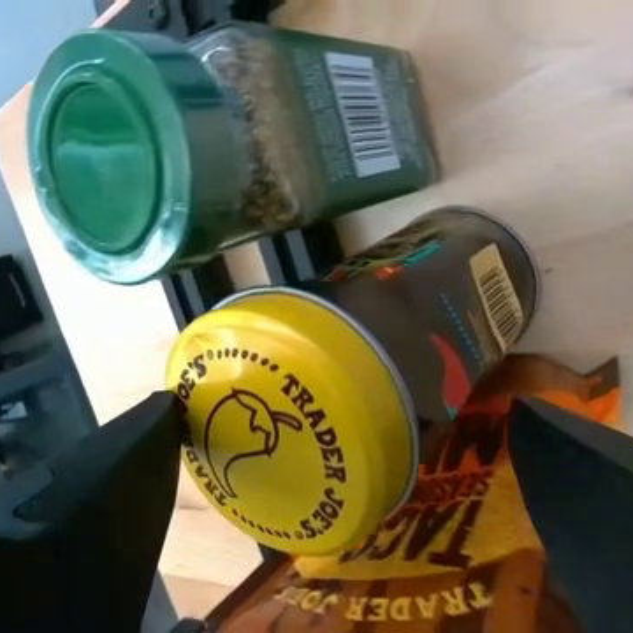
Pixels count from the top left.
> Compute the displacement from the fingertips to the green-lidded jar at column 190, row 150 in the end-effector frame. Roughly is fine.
1 inch left; 2 inches up; 0 inches back.
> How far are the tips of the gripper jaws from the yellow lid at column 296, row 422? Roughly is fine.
Roughly 1 inch.
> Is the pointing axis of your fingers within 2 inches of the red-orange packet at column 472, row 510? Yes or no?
Yes.
